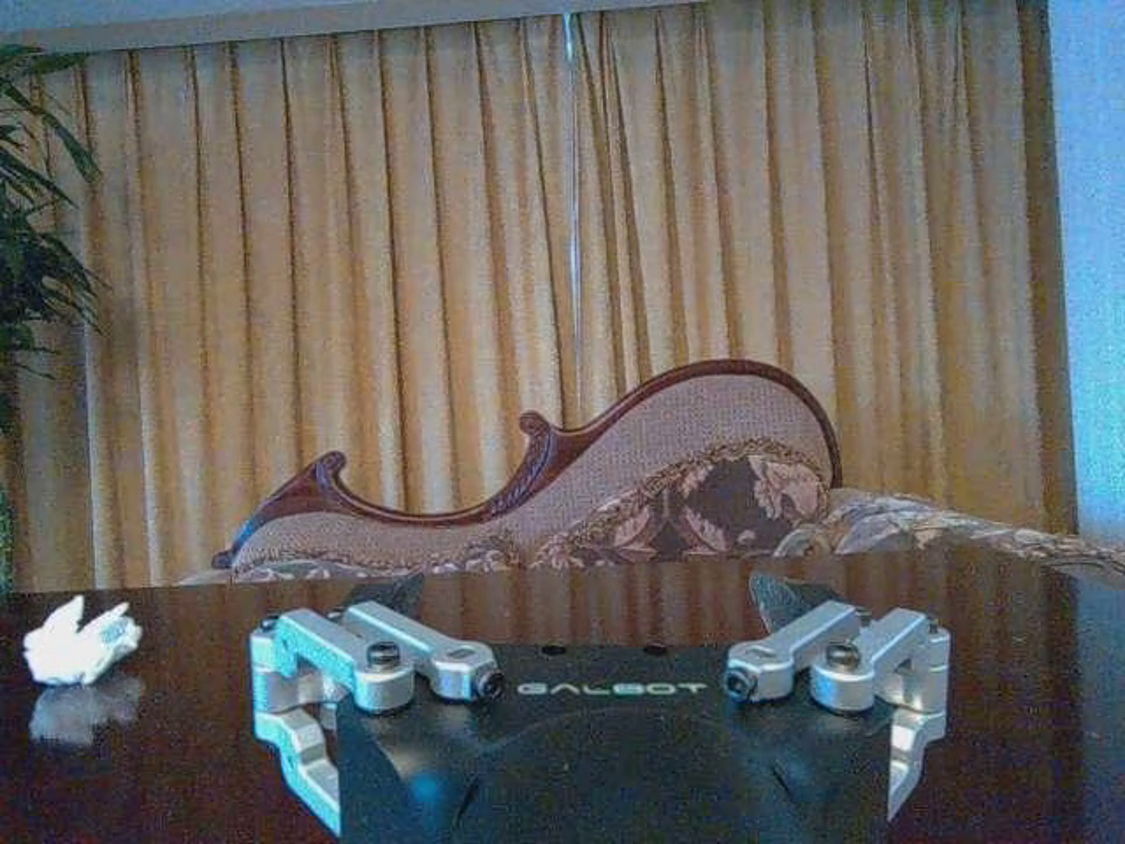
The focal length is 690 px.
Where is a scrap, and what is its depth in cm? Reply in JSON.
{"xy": [79, 642], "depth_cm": 43.8}
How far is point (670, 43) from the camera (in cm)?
237.8
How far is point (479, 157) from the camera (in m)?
2.374
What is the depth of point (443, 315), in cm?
238.1
